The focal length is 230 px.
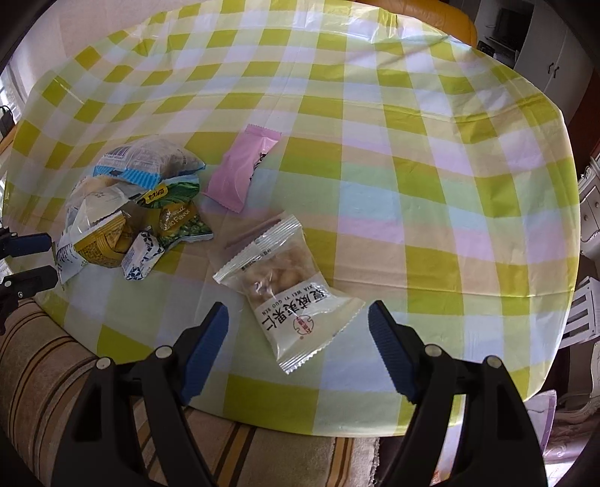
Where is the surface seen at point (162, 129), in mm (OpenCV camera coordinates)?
(-179, -155, 236)

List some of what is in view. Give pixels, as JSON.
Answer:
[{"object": "orange-brown seat", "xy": [428, 14]}]

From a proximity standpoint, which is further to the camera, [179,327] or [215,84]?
[215,84]

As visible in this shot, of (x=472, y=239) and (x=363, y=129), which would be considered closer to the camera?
(x=472, y=239)

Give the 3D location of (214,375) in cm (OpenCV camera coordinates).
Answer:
(-5.3, 8.1, 12.3)

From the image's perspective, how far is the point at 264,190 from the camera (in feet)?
0.623

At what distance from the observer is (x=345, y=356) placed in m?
0.133

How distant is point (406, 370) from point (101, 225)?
18.2cm

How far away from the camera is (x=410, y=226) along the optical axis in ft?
0.598

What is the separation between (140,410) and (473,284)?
274 mm

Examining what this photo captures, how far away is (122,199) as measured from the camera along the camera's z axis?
12.1 cm

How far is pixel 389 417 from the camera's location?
0.113m

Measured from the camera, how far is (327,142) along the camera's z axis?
0.743 feet

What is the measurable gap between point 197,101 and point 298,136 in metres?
0.182

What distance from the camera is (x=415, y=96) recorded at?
0.870 feet

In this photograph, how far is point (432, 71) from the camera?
26.6 centimetres

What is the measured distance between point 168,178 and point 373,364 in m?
0.187

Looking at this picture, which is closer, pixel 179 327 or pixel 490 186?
pixel 179 327
